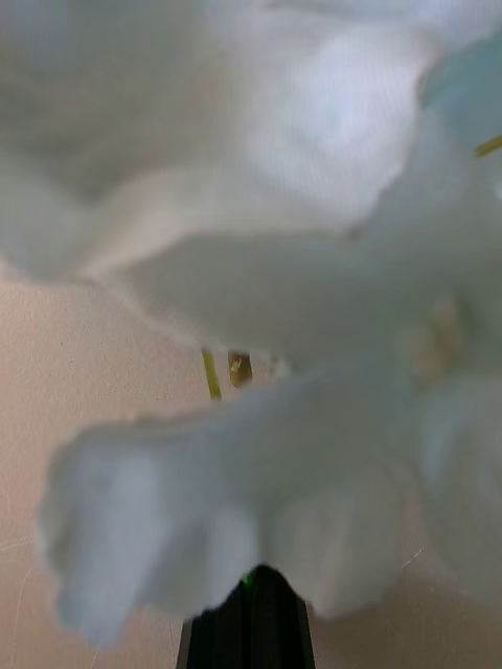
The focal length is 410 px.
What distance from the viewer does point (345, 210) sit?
11.2cm

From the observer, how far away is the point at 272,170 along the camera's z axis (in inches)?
4.61

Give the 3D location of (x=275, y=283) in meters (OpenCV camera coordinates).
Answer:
(0.007, -0.014, 0.114)

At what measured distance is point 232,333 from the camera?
0.12 metres

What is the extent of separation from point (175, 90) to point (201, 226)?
48 mm

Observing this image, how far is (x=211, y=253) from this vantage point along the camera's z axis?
113 millimetres

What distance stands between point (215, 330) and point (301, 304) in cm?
2.5

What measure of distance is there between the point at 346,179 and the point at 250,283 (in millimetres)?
39

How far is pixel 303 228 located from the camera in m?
0.11

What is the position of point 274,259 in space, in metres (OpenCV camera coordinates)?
(0.007, -0.021, 0.113)

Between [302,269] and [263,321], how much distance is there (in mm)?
18

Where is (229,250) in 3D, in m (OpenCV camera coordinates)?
(-0.005, -0.023, 0.113)

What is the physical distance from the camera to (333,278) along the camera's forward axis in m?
0.11

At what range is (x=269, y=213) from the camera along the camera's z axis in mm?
113

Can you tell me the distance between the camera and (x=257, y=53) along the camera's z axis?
124 millimetres

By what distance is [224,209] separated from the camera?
0.11 meters
